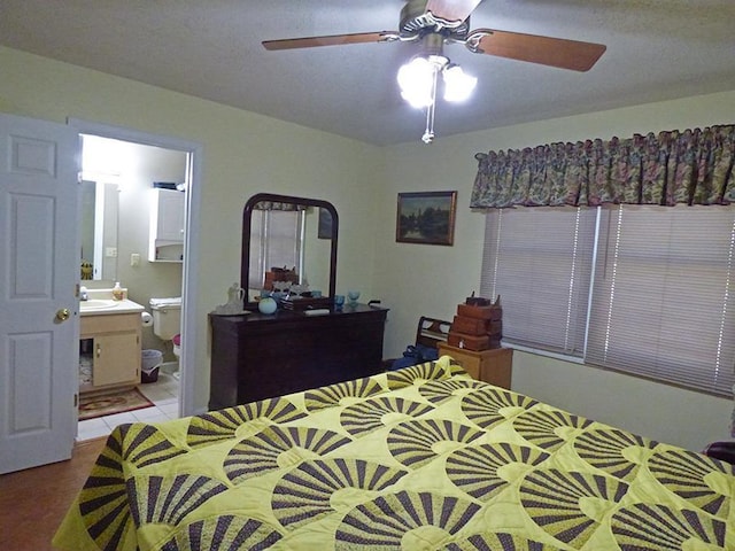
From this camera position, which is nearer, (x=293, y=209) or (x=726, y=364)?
(x=726, y=364)

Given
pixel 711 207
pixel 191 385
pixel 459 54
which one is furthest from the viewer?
pixel 191 385

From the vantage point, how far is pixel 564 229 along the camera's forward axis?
306 centimetres

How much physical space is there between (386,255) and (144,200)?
2.40m

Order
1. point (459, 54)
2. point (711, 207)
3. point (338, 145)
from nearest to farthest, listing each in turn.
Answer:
point (459, 54) → point (711, 207) → point (338, 145)

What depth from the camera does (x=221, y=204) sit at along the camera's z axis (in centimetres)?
326

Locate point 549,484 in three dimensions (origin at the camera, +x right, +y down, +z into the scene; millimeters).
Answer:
(583, 672, 1416)

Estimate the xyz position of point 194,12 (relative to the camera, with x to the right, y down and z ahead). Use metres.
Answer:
(-0.72, -1.10, 1.84)

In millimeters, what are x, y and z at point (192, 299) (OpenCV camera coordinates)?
(-1255, 169, 3166)

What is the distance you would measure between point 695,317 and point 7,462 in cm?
397

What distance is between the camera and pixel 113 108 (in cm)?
271

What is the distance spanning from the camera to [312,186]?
380 cm

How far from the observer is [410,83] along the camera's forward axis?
1665mm

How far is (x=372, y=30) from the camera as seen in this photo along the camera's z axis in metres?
1.92

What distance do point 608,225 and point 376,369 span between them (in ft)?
7.03

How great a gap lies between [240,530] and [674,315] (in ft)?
8.71

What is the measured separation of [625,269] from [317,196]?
2.41 m

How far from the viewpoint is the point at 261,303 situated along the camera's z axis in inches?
132

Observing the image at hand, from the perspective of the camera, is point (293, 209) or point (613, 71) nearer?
point (613, 71)

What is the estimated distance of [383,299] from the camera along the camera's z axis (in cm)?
429

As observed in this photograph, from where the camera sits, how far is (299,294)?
12.4 ft

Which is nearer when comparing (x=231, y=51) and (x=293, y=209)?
(x=231, y=51)

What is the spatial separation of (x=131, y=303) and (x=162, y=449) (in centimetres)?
295
